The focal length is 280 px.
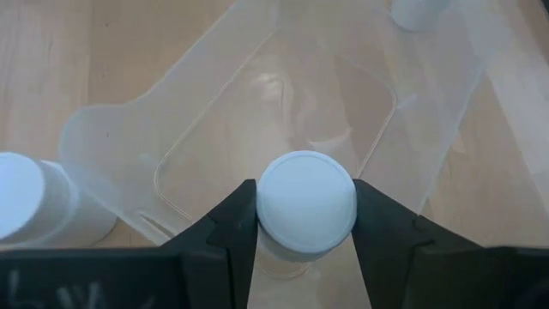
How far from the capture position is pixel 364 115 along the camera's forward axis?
0.219 m

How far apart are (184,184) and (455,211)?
0.193m

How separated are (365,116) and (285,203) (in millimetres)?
149

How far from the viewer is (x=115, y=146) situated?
187 millimetres

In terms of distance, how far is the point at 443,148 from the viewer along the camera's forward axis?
8.57 inches

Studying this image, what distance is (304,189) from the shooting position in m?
0.098

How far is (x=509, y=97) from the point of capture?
0.243 metres

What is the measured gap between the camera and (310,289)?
0.569 feet

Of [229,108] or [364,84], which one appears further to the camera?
[364,84]

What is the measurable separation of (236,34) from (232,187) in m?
0.127

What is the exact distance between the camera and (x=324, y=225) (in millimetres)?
93

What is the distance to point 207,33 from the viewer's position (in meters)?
0.225

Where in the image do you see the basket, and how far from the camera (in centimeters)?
(274, 112), 21.0 centimeters

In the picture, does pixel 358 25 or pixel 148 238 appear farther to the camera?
pixel 358 25

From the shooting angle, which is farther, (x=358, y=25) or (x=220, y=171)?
(x=358, y=25)

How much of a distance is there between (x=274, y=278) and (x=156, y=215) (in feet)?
0.276

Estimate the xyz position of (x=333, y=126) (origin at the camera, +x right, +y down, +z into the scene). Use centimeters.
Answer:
(4.5, -2.1, 21.2)

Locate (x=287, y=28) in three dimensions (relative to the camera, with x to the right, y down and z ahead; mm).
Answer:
(11, -107, 237)
